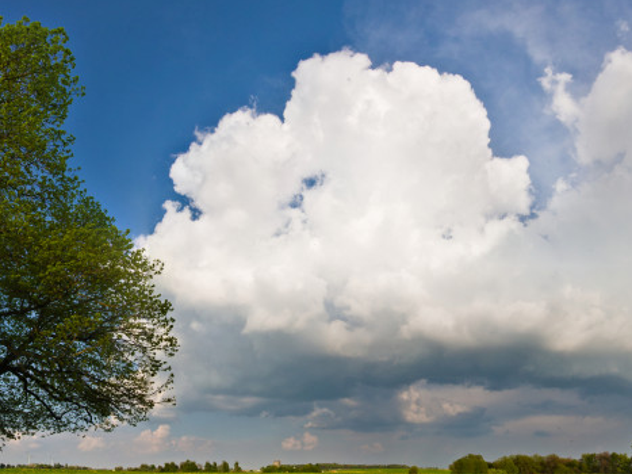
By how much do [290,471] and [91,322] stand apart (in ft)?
114

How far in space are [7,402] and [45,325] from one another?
677 centimetres

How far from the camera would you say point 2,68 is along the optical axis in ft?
120

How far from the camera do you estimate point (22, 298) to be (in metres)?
33.1

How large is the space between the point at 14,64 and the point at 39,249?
11.7 meters

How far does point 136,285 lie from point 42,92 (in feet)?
41.8

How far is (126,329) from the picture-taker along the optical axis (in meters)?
33.7

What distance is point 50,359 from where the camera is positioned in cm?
3206

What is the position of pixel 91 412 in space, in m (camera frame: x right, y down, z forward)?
(-12.02, 9.34, 35.51)

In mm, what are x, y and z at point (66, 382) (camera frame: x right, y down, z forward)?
(-12537, 7296, 33348)

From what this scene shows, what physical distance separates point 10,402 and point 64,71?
18.9 metres

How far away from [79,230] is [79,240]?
1.59ft

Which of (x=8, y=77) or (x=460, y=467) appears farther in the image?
(x=460, y=467)

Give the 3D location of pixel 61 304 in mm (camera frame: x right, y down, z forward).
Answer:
(-12605, 3301, 32732)

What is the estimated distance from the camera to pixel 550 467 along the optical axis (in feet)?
243

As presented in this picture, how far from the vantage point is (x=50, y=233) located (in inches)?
1325

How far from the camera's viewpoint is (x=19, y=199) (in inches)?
1411

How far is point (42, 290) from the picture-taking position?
3213 centimetres

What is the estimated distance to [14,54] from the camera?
3640cm
